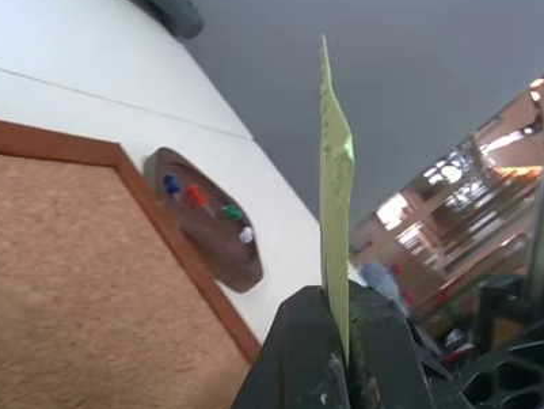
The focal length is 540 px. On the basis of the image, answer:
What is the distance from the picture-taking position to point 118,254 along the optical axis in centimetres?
22.5

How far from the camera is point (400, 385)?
62mm

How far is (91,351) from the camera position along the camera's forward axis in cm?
17.2

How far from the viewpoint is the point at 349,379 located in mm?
67

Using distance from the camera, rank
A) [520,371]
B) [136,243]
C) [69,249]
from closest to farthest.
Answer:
1. [520,371]
2. [69,249]
3. [136,243]

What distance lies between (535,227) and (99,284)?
0.492 ft

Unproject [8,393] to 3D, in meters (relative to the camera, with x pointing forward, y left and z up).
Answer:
(0.138, 0.070, -0.050)

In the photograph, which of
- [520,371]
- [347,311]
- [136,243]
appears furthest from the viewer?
[136,243]

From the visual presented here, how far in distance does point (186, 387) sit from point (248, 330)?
0.227 ft

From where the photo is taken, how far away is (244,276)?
0.32 meters

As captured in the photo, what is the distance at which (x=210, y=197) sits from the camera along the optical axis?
36.2 centimetres

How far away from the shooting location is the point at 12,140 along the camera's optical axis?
22.0 cm

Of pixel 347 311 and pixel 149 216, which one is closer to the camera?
pixel 347 311

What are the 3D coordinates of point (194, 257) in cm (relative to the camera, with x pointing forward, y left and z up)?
(27.5, 4.0, -2.8)

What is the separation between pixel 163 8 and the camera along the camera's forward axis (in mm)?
653

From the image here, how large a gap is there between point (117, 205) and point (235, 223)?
0.12m

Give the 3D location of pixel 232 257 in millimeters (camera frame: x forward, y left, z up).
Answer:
(316, 23, -32)

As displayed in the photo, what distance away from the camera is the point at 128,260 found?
0.23 m

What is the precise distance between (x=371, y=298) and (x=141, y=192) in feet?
0.71

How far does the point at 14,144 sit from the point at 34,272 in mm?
67

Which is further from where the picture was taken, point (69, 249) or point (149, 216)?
point (149, 216)

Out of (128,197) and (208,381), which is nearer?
(208,381)

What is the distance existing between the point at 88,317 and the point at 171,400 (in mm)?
41
